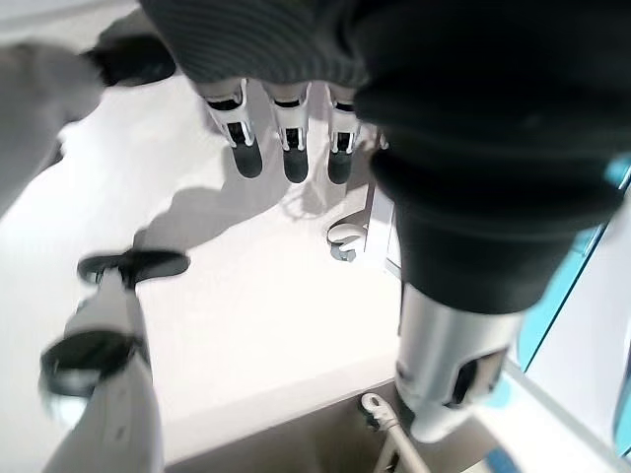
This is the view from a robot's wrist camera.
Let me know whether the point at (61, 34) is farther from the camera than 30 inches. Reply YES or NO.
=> NO.
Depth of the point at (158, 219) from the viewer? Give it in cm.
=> 66.2 centimeters.
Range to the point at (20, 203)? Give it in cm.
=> 56.1 centimeters.
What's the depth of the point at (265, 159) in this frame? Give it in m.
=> 0.680 meters.
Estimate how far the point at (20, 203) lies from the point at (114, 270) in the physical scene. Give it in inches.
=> 7.5 inches.
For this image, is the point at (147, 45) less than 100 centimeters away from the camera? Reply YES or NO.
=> YES.
